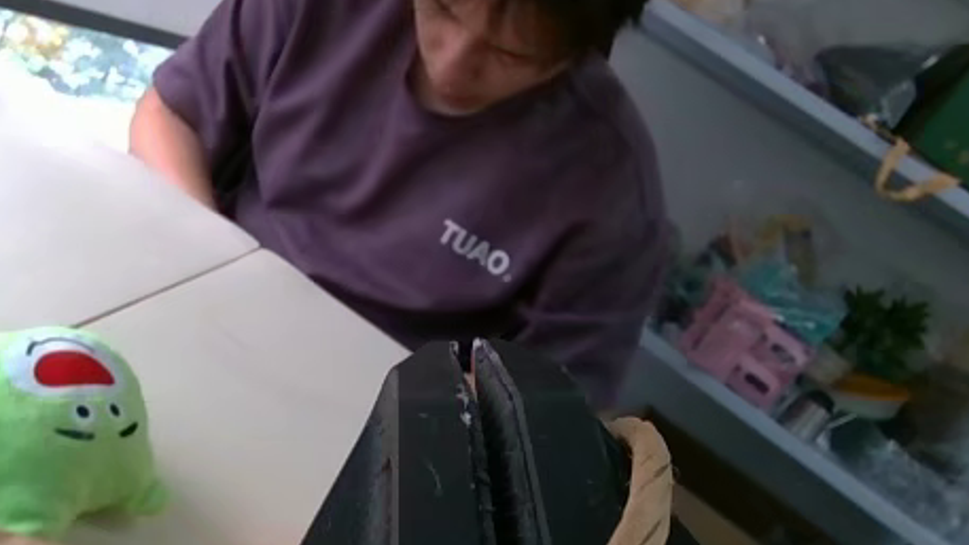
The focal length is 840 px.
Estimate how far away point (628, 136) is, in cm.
81.6
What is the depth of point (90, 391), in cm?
30.1
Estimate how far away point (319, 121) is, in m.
0.865
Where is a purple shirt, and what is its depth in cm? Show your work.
Position in the image: (505, 221)
Edges: (206, 22), (655, 293)
Size in pixels = √((655 − 206)² + (293 − 22)²) = 524 px
Physical size ≈ 55.3 cm
Depth = focal length × physical size / size in pixels = 840 × 55.3 / 524 = 88.6 cm
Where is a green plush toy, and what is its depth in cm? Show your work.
Position in the image: (26, 420)
Edges: (6, 334), (53, 535)
Size in pixels = √((53 − 6)² + (535 − 334)²) = 206 px
Physical size ≈ 7.3 cm
Depth = focal length × physical size / size in pixels = 840 × 7.3 / 206 = 29.8 cm
